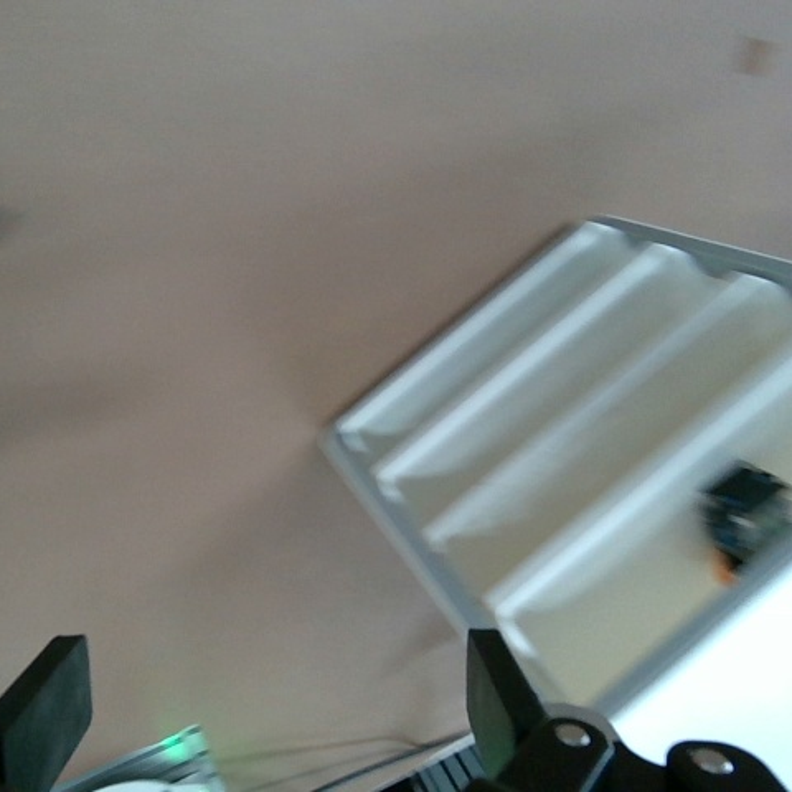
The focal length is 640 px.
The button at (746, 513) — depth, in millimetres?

309 millimetres

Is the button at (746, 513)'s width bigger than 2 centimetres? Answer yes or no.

Yes

